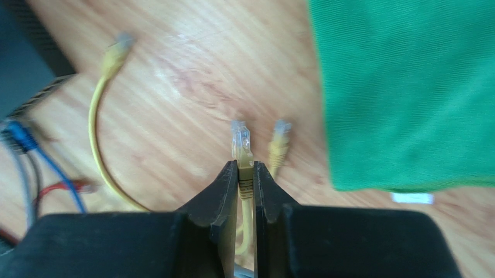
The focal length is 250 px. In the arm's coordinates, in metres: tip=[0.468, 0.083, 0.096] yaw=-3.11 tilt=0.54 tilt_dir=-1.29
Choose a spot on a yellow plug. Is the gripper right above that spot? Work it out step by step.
Yellow plug: at (277, 147)
Going straight down, the gripper lands at: (257, 127)
Gap right in the picture ≈ 0.018 m
Gap up in the picture ≈ -0.018 m
Picture right, in the arm's axes = (cos(yaw), sin(yaw)) = (cos(-3.11), sin(-3.11)) = (-1.000, -0.032)
Picture up, in the arm's axes = (-sin(yaw), cos(yaw)) = (0.032, -1.000)
Move = gap right × picture right + gap up × picture up = 0.018 × (-1.000, -0.032) + (-0.018) × (0.032, -1.000) = (-0.019, 0.017) m
Target = tip + move = (0.468, 0.083) + (-0.019, 0.017) = (0.449, 0.100) m
Distance to move = √((-0.019)² + 0.017²) = 0.025 m
Lined up (within 0.02 m)? 0.025 ≥ 0.02, so no
